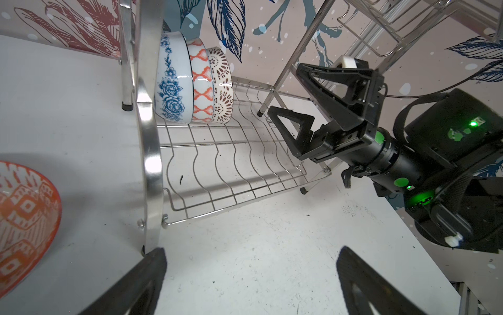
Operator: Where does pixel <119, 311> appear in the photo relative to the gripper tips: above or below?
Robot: below
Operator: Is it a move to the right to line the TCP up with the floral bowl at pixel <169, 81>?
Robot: no
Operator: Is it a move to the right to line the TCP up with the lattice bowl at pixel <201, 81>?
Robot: no
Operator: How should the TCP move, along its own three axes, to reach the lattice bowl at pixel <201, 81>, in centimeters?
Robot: left: 6.1 centimeters; up: 6.2 centimeters; forward: 18.5 centimeters
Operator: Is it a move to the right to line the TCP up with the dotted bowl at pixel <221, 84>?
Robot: no
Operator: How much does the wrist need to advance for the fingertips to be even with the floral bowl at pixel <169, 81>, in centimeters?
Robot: 16.5 centimeters
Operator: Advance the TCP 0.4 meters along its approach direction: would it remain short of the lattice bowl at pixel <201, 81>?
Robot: no
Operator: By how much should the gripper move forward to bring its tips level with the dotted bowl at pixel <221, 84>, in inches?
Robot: 8.0 inches
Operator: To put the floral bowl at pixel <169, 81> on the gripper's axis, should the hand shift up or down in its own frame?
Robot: up
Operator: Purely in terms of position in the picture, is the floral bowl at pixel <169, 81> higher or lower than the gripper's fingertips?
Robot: higher
